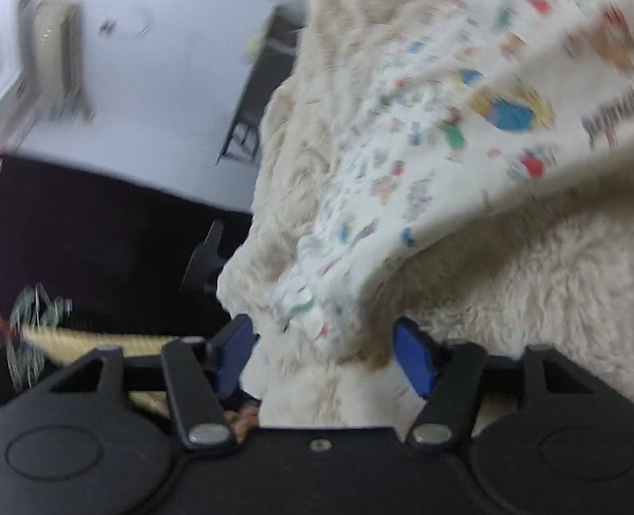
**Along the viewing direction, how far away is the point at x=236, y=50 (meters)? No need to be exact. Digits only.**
2.12

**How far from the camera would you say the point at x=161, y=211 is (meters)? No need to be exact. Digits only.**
2.37

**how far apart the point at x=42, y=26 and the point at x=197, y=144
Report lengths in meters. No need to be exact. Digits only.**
1.58

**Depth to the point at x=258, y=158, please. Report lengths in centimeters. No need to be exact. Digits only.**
256

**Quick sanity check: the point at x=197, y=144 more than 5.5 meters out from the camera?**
no

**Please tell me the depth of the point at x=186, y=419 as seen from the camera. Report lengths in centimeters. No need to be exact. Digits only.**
6

